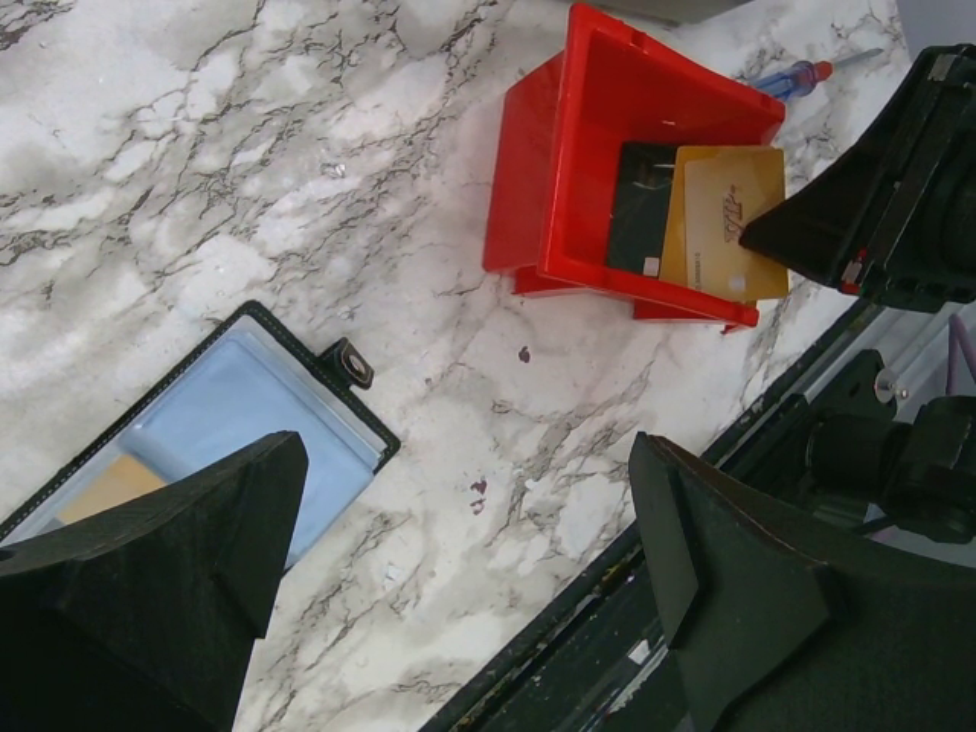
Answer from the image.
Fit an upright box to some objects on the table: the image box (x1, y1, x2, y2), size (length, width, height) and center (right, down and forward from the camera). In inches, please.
1. red plastic bin: [483, 5, 785, 326], [5.6, 4.8, 3.2], [2.9, -3.6, 12.7] in

